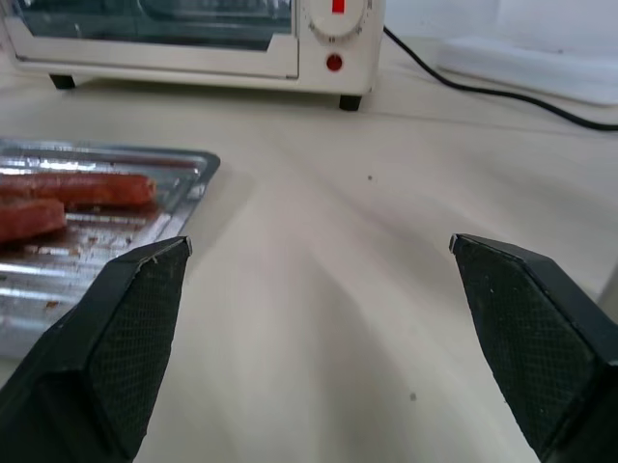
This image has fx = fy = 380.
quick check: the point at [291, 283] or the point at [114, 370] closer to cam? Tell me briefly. The point at [114, 370], I think.
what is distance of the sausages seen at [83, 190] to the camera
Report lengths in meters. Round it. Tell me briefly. About 0.19 metres from the camera.
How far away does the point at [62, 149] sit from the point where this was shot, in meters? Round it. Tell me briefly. It's roughly 0.23 metres from the lens.
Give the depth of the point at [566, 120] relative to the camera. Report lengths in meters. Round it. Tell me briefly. It's about 0.32 metres away.
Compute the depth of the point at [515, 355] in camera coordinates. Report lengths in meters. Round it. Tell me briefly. Roughly 0.07 metres.
